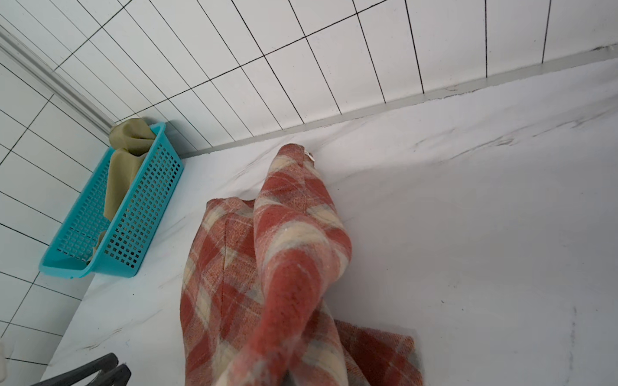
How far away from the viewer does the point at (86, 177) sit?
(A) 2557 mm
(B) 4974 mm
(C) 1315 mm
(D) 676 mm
(D) 676 mm
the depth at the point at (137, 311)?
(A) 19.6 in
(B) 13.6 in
(A) 19.6 in
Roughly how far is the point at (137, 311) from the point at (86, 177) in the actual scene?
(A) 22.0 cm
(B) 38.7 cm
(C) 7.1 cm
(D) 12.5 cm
(B) 38.7 cm
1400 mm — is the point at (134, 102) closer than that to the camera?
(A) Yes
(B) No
(A) Yes
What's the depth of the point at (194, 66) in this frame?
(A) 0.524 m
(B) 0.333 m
(A) 0.524 m
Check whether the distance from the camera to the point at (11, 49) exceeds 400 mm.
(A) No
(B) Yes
(B) Yes
